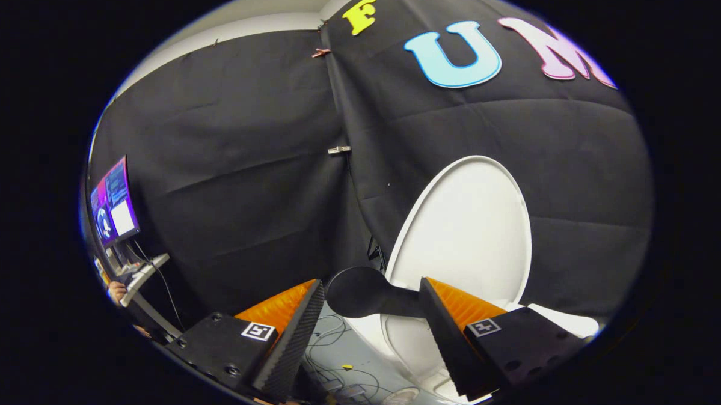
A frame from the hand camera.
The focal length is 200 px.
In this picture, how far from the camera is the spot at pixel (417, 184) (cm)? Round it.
93 cm from the camera.
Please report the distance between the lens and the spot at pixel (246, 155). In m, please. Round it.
It's 0.86 m away.
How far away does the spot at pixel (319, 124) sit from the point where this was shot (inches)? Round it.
About 43 in.
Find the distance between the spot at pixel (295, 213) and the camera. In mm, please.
About 1071 mm from the camera.
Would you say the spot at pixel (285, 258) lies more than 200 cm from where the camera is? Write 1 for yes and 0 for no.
0
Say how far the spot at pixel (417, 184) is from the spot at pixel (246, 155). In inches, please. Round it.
I'd say 35 in.
